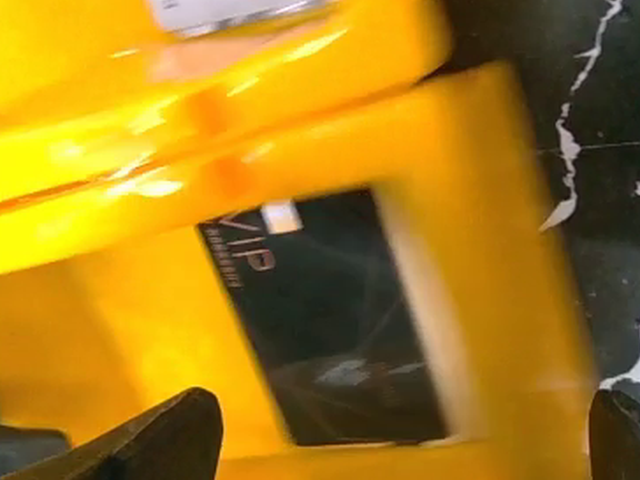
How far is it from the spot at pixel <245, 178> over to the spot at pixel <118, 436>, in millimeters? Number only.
47
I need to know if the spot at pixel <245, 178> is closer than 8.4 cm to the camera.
no
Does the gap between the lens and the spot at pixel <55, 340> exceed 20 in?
no
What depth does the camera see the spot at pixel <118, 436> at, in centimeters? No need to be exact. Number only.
12
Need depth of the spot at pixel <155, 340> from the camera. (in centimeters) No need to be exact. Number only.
24
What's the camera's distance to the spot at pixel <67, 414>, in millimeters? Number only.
236
